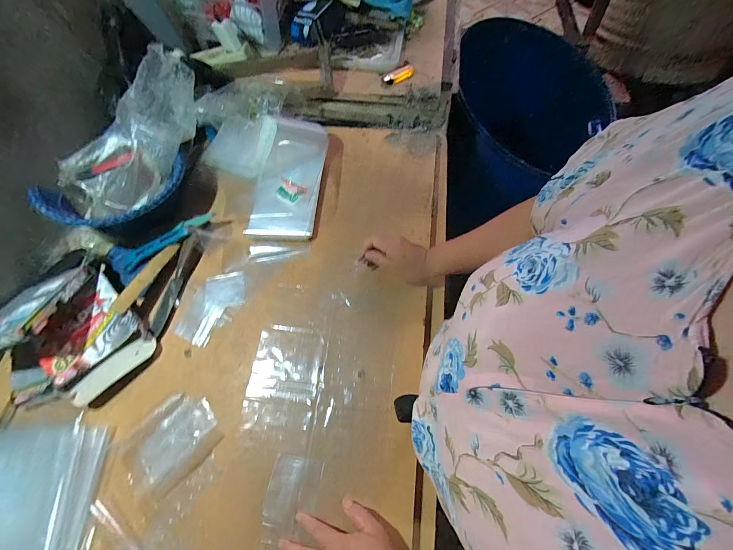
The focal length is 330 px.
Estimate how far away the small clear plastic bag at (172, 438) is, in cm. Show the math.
Opposite edges: (129, 481), (211, 407)
Real span ≈ 16.2 cm
Span in the image = √((211 − 129)² + (481 − 407)²) = 110 px
Depth = focal length × real span ÷ span in the image = 330 × 16.2 ÷ 110 = 48.6 cm
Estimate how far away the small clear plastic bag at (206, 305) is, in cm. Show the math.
Opposite edges: (241, 271), (186, 341)
Real span ≈ 15.4 cm
Span in the image = √((241 − 186)² + (341 − 271)²) = 89 px
Depth = focal length × real span ÷ span in the image = 330 × 15.4 ÷ 89 = 57.1 cm
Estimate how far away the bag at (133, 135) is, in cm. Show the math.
Opposite edges: (191, 68), (80, 213)
Real span ≈ 33.9 cm
Span in the image = √((191 − 80)² + (213 − 68)²) = 183 px
Depth = focal length × real span ÷ span in the image = 330 × 33.9 ÷ 183 = 61.1 cm
